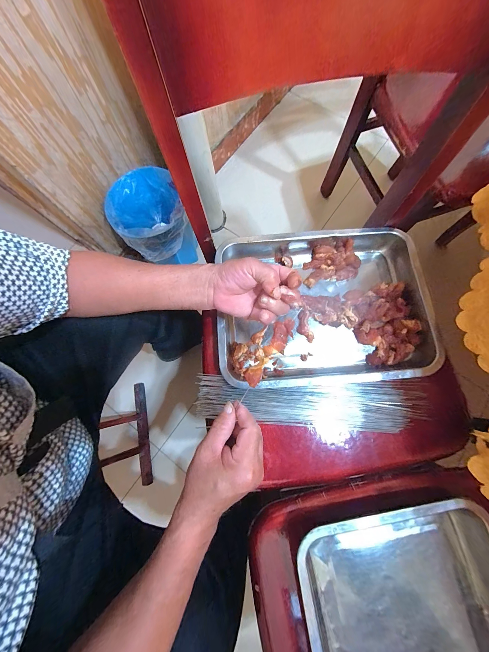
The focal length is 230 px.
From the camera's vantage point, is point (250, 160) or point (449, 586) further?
point (250, 160)

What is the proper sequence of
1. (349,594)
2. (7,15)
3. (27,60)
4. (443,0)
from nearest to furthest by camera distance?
(443,0)
(349,594)
(7,15)
(27,60)

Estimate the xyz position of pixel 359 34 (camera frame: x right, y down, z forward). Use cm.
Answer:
(11.1, -27.9, 21.7)

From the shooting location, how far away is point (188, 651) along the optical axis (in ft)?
0.960

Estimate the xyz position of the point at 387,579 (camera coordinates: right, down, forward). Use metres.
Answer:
(0.197, 0.348, 0.310)

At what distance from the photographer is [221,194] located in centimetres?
104.2

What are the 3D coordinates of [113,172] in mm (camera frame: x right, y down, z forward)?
(-370, -433, 639)

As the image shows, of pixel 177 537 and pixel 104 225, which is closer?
pixel 177 537

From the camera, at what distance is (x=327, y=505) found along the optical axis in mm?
341

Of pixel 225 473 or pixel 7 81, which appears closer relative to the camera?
pixel 225 473

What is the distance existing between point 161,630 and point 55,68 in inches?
34.01

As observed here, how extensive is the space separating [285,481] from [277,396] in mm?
129

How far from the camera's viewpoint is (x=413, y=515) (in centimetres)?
29.8

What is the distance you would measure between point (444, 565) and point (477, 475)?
15.5 cm

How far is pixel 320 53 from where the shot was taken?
8.77 inches

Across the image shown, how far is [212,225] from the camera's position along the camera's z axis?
918 millimetres

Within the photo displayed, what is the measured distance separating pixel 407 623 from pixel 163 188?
1.058 m

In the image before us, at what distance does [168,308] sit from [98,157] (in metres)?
0.557

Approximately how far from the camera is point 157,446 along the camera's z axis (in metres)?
0.758

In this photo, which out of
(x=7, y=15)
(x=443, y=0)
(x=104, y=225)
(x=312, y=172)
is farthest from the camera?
(x=312, y=172)

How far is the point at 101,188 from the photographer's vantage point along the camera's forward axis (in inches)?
25.05

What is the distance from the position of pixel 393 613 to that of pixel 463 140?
62.0cm

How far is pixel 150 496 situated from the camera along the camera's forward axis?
2.309 feet
